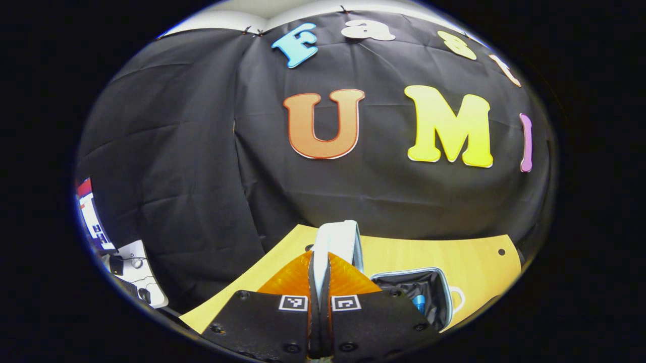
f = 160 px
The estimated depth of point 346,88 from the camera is 46 cm.
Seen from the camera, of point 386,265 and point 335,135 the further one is point 335,135.
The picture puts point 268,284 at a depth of 8 cm.
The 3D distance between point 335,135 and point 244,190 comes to 48 cm.
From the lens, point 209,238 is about 60 cm away.
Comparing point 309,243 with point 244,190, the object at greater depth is point 244,190.
